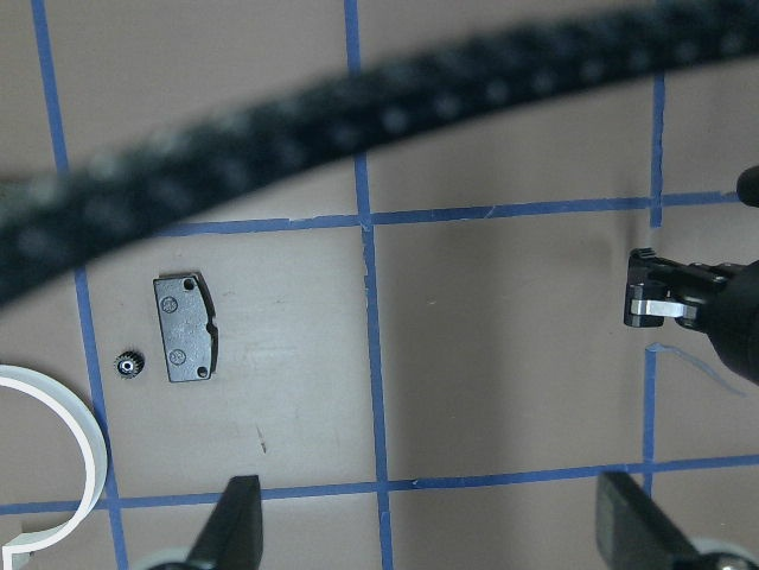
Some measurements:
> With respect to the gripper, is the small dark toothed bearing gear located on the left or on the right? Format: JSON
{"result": "left"}
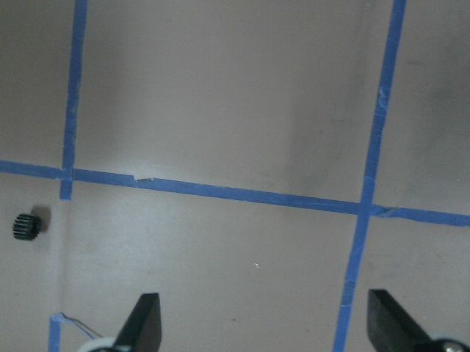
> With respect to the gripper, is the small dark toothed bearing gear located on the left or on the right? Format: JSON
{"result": "left"}
